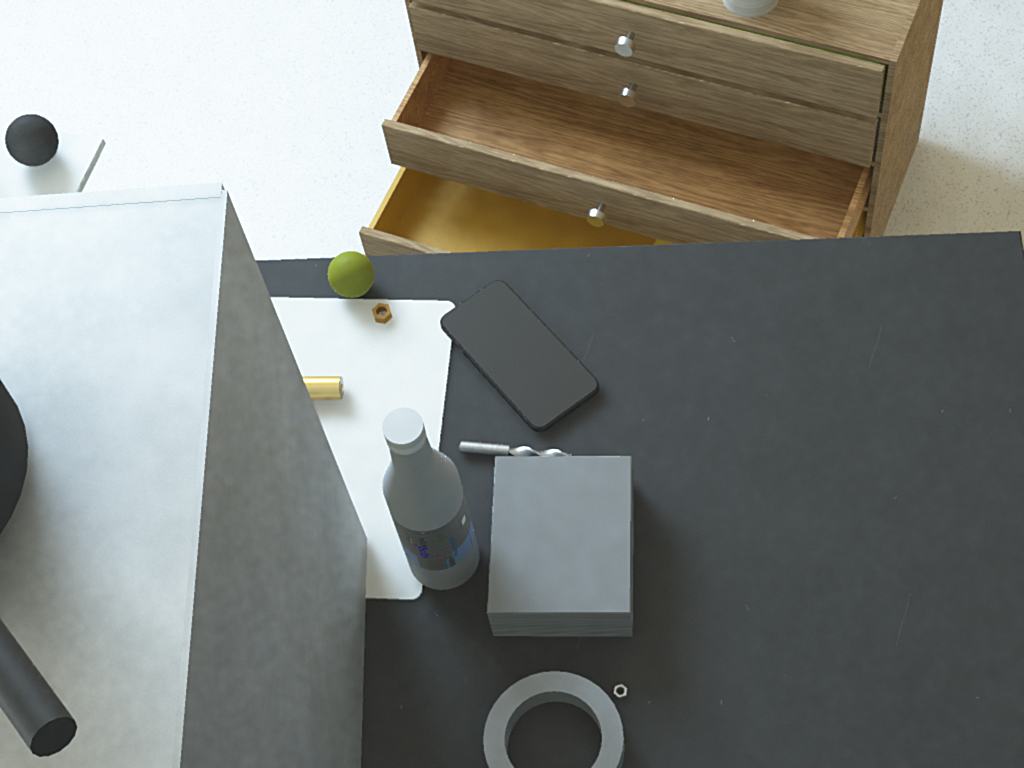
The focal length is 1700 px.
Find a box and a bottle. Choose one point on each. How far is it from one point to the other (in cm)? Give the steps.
Box: at (562, 546), depth ≈ 137.0 cm
Bottle: at (427, 505), depth ≈ 128.7 cm
Gap in the image plane ≈ 11.2 cm
Depth gap = 137.0 − 128.7 = 8.3 cm
Straight-line distance = √(gap in the image plane² + depth gap²) = √(11.2² + 8.3²) = 13.9 cm
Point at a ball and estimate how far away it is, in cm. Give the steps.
Location: (351, 274)
Opposite edges: (328, 274), (374, 274)
Span in pixels = 374 − 328 = 46 px
Actual span ≈ 4.1 cm
Depth = focal length × actual span / span in pixels = 1700 × 4.1 / 46 = 151.5 cm
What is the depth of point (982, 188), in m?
2.555
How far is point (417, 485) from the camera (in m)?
1.273
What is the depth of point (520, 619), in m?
1.357
